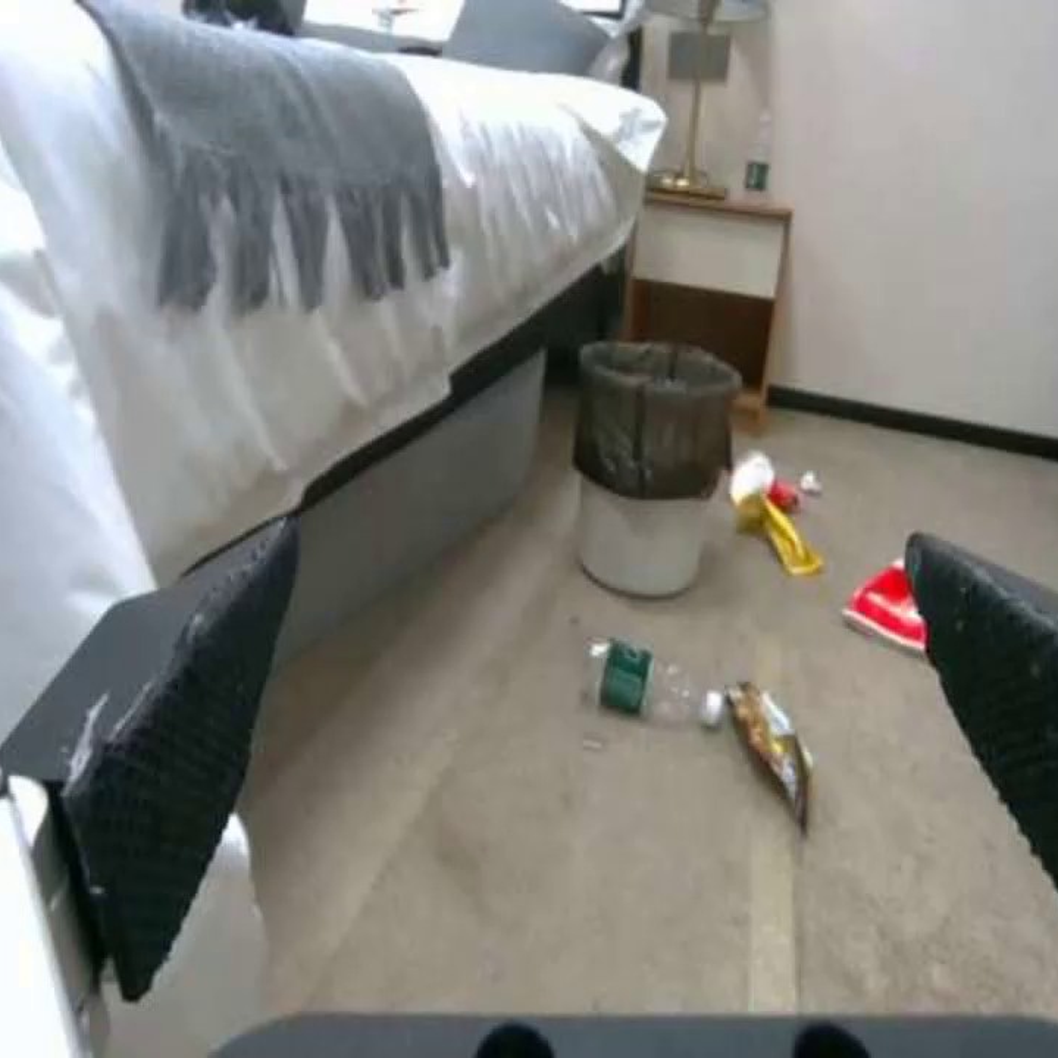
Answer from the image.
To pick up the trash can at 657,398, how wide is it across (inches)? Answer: 8.5 in
